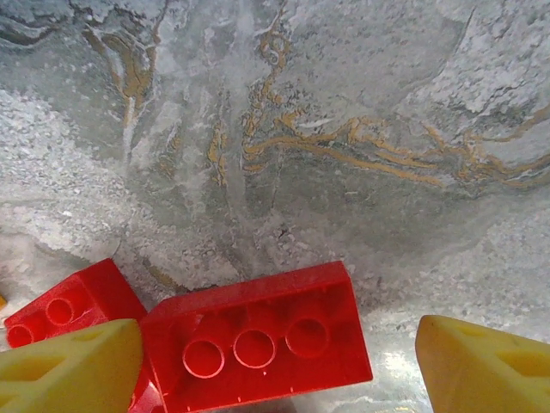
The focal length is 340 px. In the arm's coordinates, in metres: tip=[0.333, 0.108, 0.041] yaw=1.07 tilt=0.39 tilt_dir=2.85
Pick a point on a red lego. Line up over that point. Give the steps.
Red lego: pixel (276, 335)
Where the gripper would land: (280, 331)
Gap right in the picture ≈ -0.002 m
Gap up in the picture ≈ -0.002 m
Picture right, in the arm's axes = (cos(yaw), sin(yaw)) = (cos(1.07), sin(1.07)) = (0.480, 0.877)
Picture up, in the arm's axes = (-sin(yaw), cos(yaw)) = (-0.877, 0.480)
Move = gap right × picture right + gap up × picture up = -0.002 × (0.480, 0.877) + (-0.002) × (-0.877, 0.480) = (0.001, -0.003) m
New position = tip + move = (0.333, 0.108) + (0.001, -0.003) = (0.334, 0.105) m
Distance to move = √(0.001² + (-0.003)²) = 0.003 m
Lined up before the move (within 0.02 m)? 0.003 < 0.02, so yes
